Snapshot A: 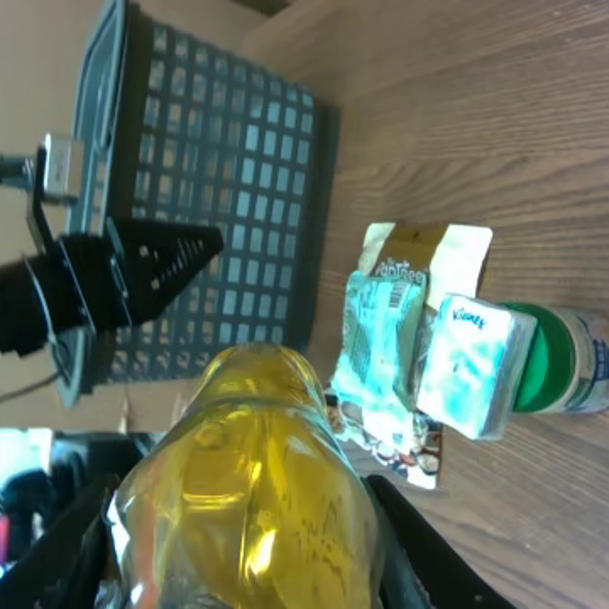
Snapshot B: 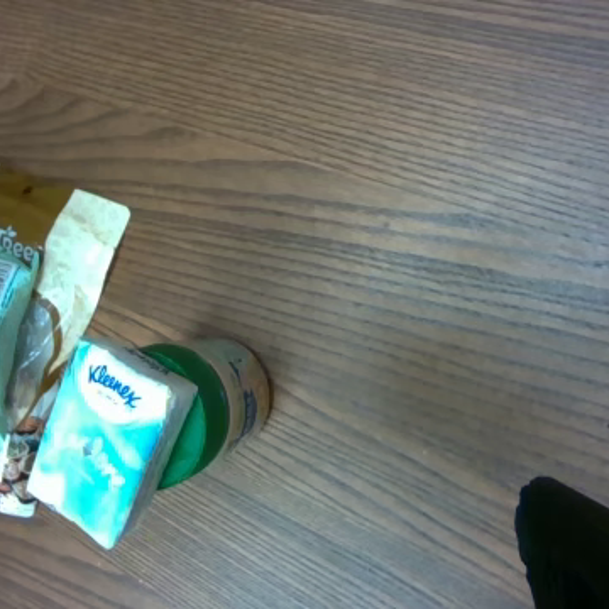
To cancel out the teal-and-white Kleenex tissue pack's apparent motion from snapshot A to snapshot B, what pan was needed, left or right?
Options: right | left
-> left
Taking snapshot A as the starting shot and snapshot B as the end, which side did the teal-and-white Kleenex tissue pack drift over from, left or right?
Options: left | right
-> right
